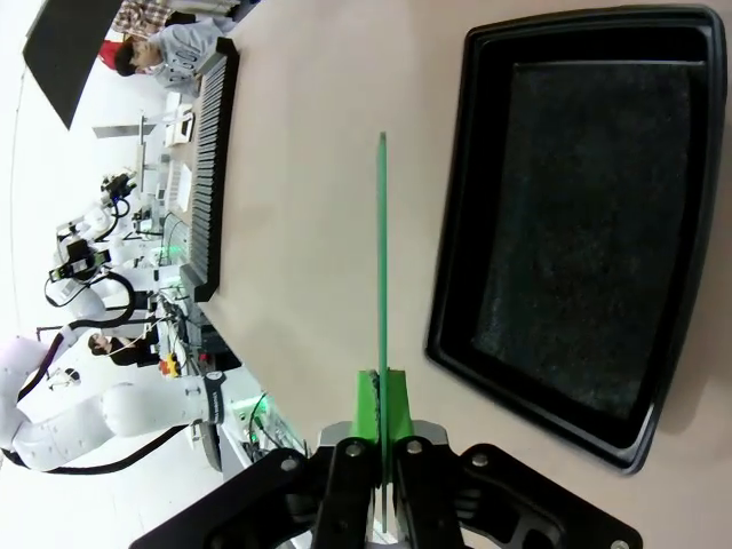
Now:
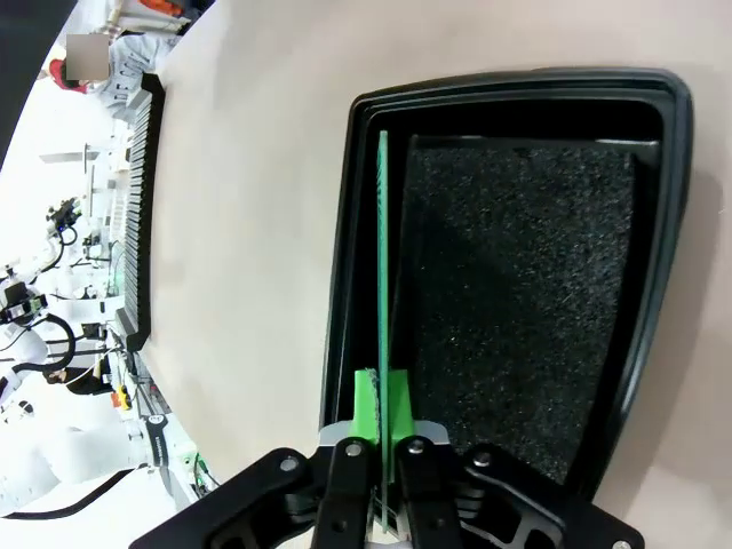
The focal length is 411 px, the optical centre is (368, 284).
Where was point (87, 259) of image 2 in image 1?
[137, 233]
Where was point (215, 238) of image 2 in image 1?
[303, 178]
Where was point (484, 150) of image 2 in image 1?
[572, 74]
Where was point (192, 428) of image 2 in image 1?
[261, 371]
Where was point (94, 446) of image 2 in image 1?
[150, 400]
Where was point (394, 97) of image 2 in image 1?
[501, 29]
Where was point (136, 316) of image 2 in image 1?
[205, 268]
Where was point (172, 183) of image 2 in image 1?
[250, 137]
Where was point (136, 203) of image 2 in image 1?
[209, 159]
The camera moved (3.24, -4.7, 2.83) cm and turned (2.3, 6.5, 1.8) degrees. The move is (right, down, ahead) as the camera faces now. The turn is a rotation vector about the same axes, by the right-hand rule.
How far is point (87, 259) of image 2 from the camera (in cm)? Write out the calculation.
In image 1: (137, 233)
Lens distortion: too large to triangulate
Depth ≈ 301.3 cm
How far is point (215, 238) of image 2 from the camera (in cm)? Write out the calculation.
In image 1: (303, 178)
Lens distortion: too large to triangulate
Depth ≈ 38.6 cm
